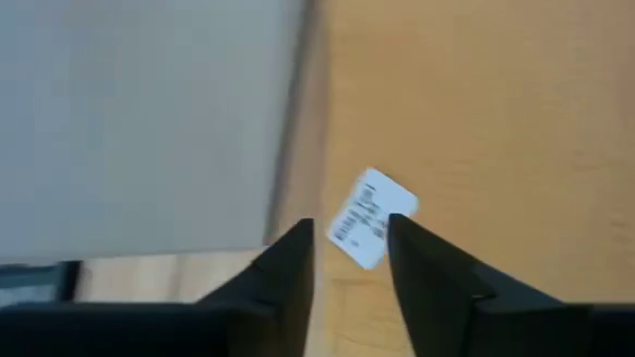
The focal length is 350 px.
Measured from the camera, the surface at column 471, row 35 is 20.0 cm away.
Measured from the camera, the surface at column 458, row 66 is 20.1 cm away.
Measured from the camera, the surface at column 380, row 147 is 22.2 cm away.
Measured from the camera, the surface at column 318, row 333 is 22.6 cm away.
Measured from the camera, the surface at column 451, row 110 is 20.0 cm away.
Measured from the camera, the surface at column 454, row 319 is 6.3 cm away.
